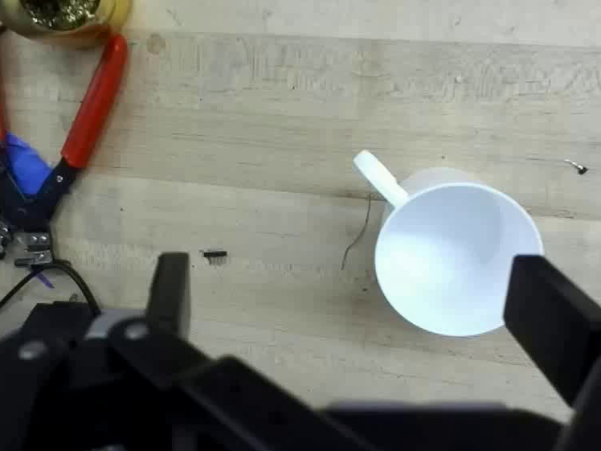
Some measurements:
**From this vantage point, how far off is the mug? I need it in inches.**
Approx. 13.9 inches

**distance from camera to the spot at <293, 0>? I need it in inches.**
Approx. 13.2 inches

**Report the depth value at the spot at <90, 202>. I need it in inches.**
Approx. 15.0 inches

